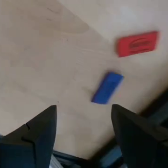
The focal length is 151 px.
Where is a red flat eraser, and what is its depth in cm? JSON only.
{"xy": [137, 43], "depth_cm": 17.3}
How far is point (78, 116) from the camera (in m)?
0.223
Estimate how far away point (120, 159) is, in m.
0.277
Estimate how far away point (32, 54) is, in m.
0.162
